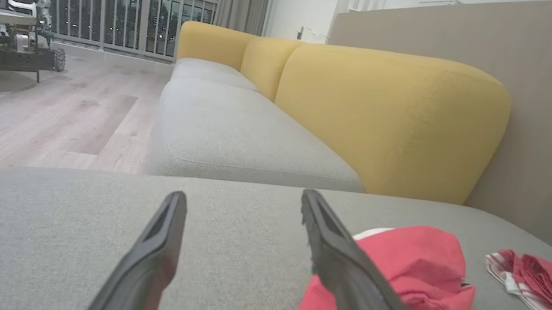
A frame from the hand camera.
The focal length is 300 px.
### Determine the distance from the garment at <409, 282> to the point at <20, 65>.
102 in

### For this image, determine the depth of the point at <242, 227>.
15 in

### Which is nearer to us in this shot, the garment at <409, 282> or the point at <43, 17>?
the garment at <409, 282>

### What's the distance from my viewpoint to the point at <20, 65>?
72 in

### Can you tell me which is farther away, the point at <122, 288> or the point at <51, 158>?
the point at <51, 158>

### i need the depth for the point at <154, 118>
68 in

### depth of the point at <415, 210>
23 in

